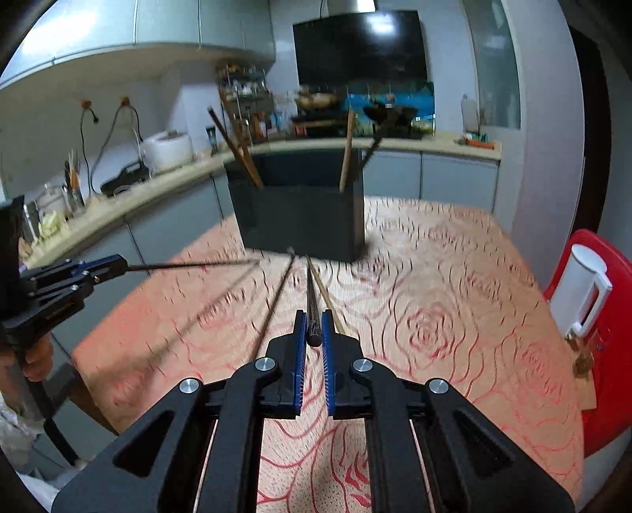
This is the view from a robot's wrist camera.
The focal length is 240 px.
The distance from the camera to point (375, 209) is 52.8 centimeters.
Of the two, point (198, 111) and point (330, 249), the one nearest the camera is point (330, 249).
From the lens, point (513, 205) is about 67.8 centimeters away.
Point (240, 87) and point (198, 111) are 32.0 centimeters apart.
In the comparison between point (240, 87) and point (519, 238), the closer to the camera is point (519, 238).
